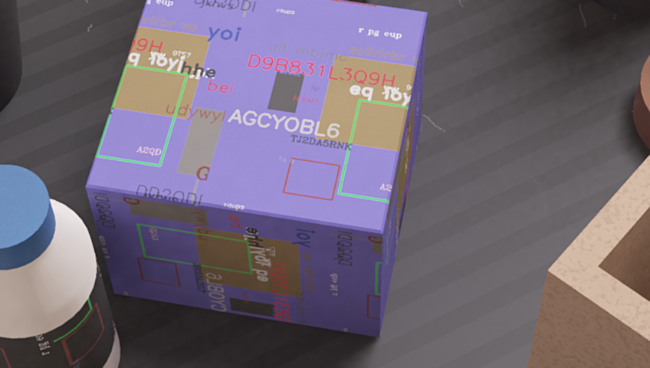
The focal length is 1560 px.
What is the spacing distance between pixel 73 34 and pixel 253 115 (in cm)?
14.3

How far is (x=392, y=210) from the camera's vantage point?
1.729 ft

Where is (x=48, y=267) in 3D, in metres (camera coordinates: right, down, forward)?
(-0.085, 0.026, 0.482)

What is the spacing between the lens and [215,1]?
1.803ft

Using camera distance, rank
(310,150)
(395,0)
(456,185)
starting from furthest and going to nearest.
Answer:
(395,0), (456,185), (310,150)

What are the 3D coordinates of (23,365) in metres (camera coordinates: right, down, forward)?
(-0.099, 0.059, 0.511)

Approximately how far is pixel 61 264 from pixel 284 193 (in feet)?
0.247

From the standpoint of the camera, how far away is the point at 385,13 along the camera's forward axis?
54.5 centimetres

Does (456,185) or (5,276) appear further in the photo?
(456,185)

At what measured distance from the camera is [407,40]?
539 mm

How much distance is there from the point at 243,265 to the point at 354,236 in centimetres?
5.0

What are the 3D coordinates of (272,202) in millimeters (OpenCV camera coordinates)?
(-17, 6, 504)

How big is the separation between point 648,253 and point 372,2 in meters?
0.248

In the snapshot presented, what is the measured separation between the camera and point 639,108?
598 mm

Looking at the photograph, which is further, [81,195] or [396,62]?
[81,195]

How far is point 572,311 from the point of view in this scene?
38.5cm

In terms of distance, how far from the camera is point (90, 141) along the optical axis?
1.995 ft

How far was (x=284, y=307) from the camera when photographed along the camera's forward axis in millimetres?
554

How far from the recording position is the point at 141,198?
1.668 feet

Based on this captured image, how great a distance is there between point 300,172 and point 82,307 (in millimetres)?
83

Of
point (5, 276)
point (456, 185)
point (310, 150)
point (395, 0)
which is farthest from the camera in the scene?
point (395, 0)

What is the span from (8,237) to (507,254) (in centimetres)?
19.7

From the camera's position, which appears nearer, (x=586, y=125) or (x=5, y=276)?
(x=5, y=276)
